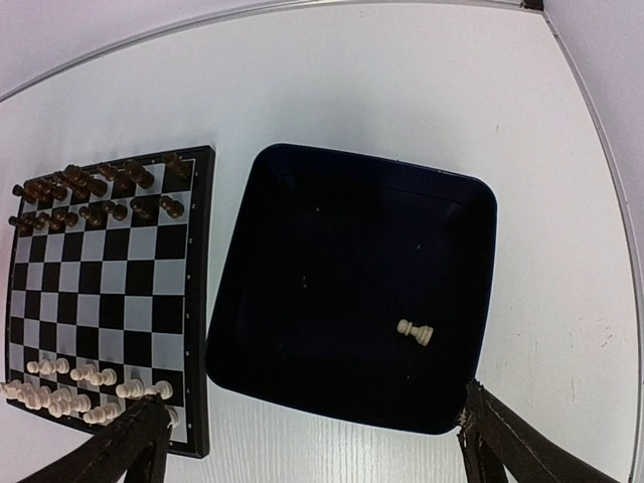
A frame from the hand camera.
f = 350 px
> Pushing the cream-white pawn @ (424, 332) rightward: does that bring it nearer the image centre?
No.
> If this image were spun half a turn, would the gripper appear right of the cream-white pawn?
Yes.
